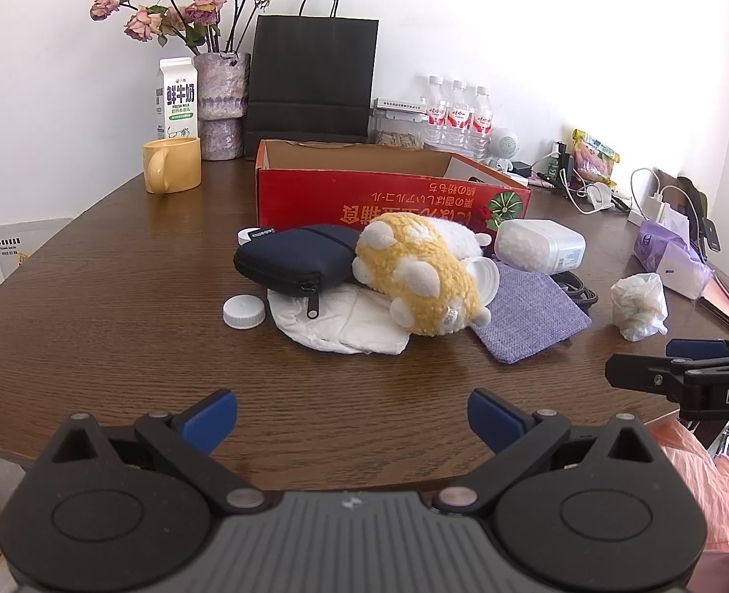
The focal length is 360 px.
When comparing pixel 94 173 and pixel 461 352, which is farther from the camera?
pixel 94 173

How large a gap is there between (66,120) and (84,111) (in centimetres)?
6.8

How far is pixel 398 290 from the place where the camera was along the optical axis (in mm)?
229

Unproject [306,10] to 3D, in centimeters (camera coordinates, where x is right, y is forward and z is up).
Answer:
(-12.4, 62.3, 64.3)

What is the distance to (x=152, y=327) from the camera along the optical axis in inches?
8.75

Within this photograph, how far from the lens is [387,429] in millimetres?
179

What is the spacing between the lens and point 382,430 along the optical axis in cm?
17.8

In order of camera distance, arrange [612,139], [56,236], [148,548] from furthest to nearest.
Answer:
1. [612,139]
2. [56,236]
3. [148,548]

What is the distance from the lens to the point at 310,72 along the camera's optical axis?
24.81 inches

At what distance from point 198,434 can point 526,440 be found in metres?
0.094

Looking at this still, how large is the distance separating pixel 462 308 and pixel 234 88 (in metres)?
0.671

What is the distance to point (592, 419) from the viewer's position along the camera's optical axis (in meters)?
0.191

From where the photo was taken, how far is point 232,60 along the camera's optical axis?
1.904 ft

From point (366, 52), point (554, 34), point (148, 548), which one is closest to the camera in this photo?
point (148, 548)

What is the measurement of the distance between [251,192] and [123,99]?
562mm

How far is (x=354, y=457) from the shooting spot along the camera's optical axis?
16.3 cm

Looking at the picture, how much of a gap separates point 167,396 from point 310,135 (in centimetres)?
64.9

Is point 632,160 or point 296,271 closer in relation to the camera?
point 296,271

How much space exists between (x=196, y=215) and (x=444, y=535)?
0.443m

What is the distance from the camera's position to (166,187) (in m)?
0.452

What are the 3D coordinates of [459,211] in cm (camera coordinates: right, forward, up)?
(10.9, 40.1, 9.8)

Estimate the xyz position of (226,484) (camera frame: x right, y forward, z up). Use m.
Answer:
(-0.027, 0.062, -0.038)

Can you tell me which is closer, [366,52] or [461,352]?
[461,352]
